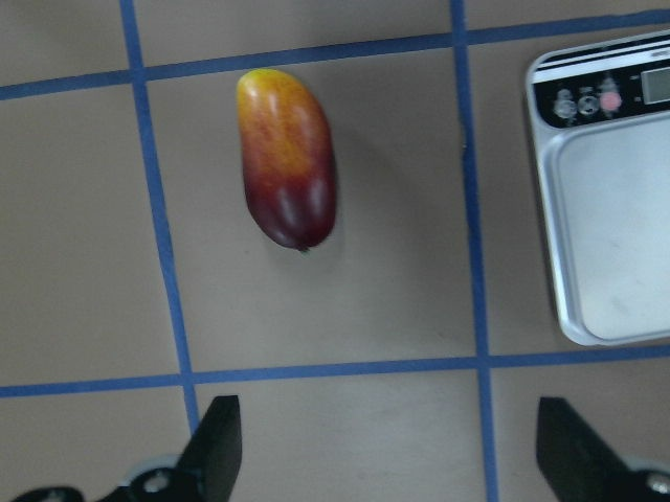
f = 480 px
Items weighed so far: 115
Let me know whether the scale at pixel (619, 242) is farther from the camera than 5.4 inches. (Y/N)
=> Y
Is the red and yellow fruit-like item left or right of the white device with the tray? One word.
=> Left
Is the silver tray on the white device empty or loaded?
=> The visible part of the tray is empty.
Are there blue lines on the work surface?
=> Yes, blue lines form a grid across the surface.
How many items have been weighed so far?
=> 115 items
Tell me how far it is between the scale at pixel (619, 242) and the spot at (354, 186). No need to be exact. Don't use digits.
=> seven inches
